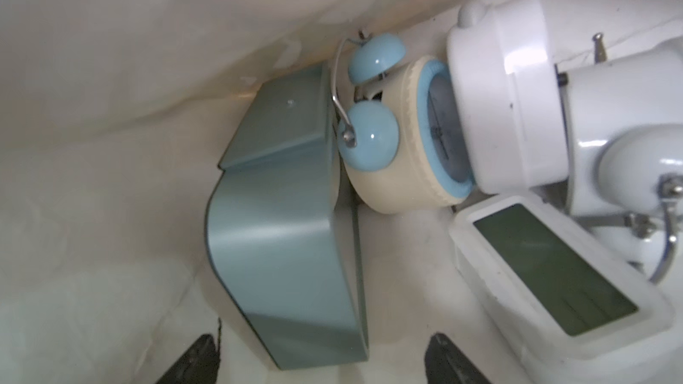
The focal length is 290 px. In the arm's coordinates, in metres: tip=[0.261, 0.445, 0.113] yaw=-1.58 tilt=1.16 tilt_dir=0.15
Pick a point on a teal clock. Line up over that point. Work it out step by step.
Teal clock: pixel (285, 247)
Where the gripper would land: (362, 378)
Gap right in the image ~ -0.004 m
Gap up in the image ~ 0.024 m
Image right, in the arm's axes = (cos(yaw), sin(yaw)) = (cos(-1.58), sin(-1.58)) = (-0.009, -1.000)
Image up, in the arm's axes = (-sin(yaw), cos(yaw)) = (1.000, -0.009)
Move = gap right * image right + gap up * image up = -0.004 * (-0.009, -1.000) + 0.024 * (1.000, -0.009) = (0.024, 0.004) m
Target = tip + move = (0.261, 0.445) + (0.024, 0.004) = (0.285, 0.449) m
Length of the move = sqrt(0.024**2 + 0.004**2) = 0.024 m
Lined up to begin with (within 0.02 m)? 0.024 >= 0.02, so no
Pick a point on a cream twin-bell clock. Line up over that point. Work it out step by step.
Cream twin-bell clock: pixel (401, 167)
Where the gripper would land: (362, 378)
Gap right in the image ~ 0.035 m
Gap up in the image ~ 0.083 m
Image right, in the arm's axes = (cos(yaw), sin(yaw)) = (cos(-1.58), sin(-1.58)) = (-0.009, -1.000)
Image up, in the arm's axes = (-sin(yaw), cos(yaw)) = (1.000, -0.009)
Move = gap right * image right + gap up * image up = 0.035 * (-0.009, -1.000) + 0.083 * (1.000, -0.009) = (0.083, -0.036) m
Target = tip + move = (0.261, 0.445) + (0.083, -0.036) = (0.344, 0.409) m
Length of the move = sqrt(0.083**2 + (-0.036)**2) = 0.090 m
Lined up to begin with (within 0.02 m)? 0.090 >= 0.02, so no
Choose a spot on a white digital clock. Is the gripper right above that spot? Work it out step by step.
White digital clock: pixel (552, 287)
Where the gripper would land: (362, 378)
Gap right in the image ~ 0.086 m
Gap up in the image ~ 0.027 m
Image right, in the arm's axes = (cos(yaw), sin(yaw)) = (cos(-1.58), sin(-1.58)) = (-0.009, -1.000)
Image up, in the arm's axes = (-sin(yaw), cos(yaw)) = (1.000, -0.009)
Move = gap right * image right + gap up * image up = 0.086 * (-0.009, -1.000) + 0.027 * (1.000, -0.009) = (0.026, -0.086) m
Target = tip + move = (0.261, 0.445) + (0.026, -0.086) = (0.287, 0.359) m
Length of the move = sqrt(0.026**2 + (-0.086)**2) = 0.090 m
Lined up (within 0.02 m)? 0.090 >= 0.02, so no
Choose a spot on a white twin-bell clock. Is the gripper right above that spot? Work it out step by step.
White twin-bell clock: pixel (610, 122)
Where the gripper would land: (362, 378)
Gap right in the image ~ 0.125 m
Gap up in the image ~ 0.081 m
Image right, in the arm's axes = (cos(yaw), sin(yaw)) = (cos(-1.58), sin(-1.58)) = (-0.009, -1.000)
Image up, in the arm's axes = (-sin(yaw), cos(yaw)) = (1.000, -0.009)
Move = gap right * image right + gap up * image up = 0.125 * (-0.009, -1.000) + 0.081 * (1.000, -0.009) = (0.080, -0.126) m
Target = tip + move = (0.261, 0.445) + (0.080, -0.126) = (0.341, 0.319) m
Length of the move = sqrt(0.080**2 + (-0.126)**2) = 0.149 m
Lined up (within 0.02 m)? 0.149 >= 0.02, so no
